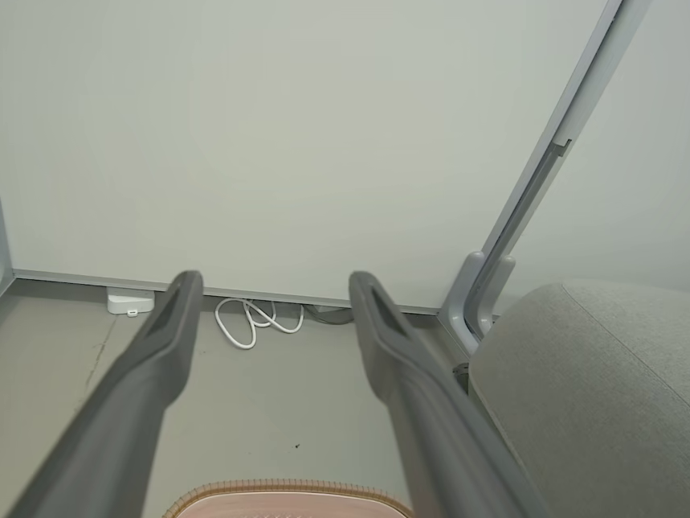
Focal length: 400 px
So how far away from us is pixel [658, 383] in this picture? About 18.3 inches
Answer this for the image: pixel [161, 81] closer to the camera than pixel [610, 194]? Yes
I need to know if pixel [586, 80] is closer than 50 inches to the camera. Yes
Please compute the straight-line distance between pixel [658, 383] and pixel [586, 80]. About 21.1 inches
